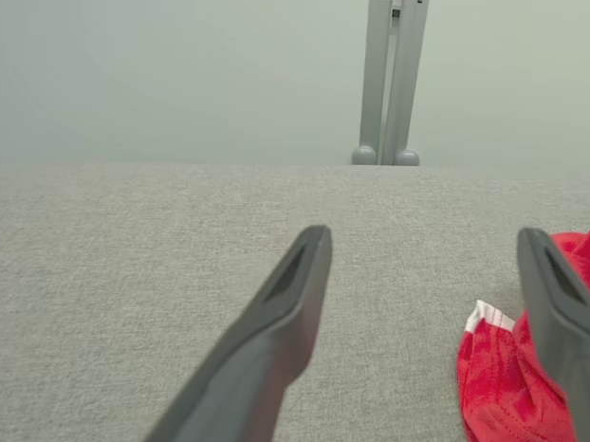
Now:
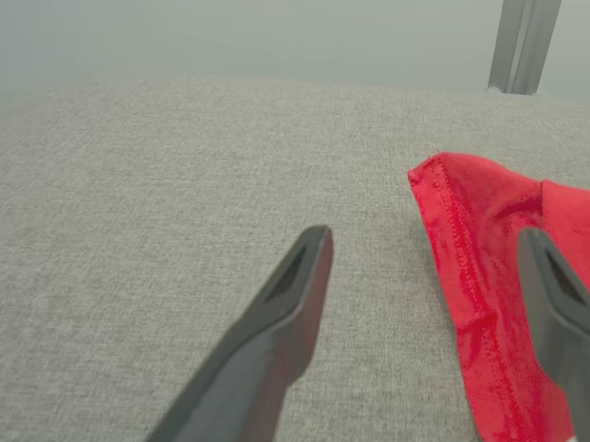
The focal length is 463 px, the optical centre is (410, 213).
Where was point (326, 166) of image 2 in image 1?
[143, 281]
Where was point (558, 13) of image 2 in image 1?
[416, 86]
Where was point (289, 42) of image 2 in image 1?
[148, 117]
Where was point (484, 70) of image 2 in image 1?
[353, 138]
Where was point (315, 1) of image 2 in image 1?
[173, 77]
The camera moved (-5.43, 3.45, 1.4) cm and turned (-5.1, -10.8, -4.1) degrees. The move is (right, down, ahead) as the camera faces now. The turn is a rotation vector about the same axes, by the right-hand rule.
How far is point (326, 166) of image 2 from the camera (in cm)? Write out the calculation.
In image 1: (143, 281)
Lens distortion: small
Without the rotation = (143, 281) rotated by (5.1, 10.8, 4.1) degrees = (248, 221)
Disparity in x = 248 - 326 = -78 px
Pixels from centre = 248 - 410 = -162 px
Depth = (focal length * move right - pixels from centre * move ahead) / disparity = (463 * (-5.43) - (-162) * 1.4) / (-78) = (-2514.09 - (-226.8)) / (-78) = -2287.29 / (-78) = 29.3 cm
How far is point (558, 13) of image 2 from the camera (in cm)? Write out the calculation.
In image 1: (416, 86)
Lens distortion: small
Without the rotation = (416, 86) rotated by (5.1, 10.8, 4.1) degrees = (517, 41)
Disparity in x = 517 - 558 = -41 px
Pixels from centre = 517 - 410 = 107 px
Depth = (focal length * move right - pixels from centre * move ahead) / disparity = (463 * (-5.43) - 107 * 1.4) / (-41) = (-2514.09 - 149.8) / (-41) = -2663.89 / (-41) = 65.0 cm
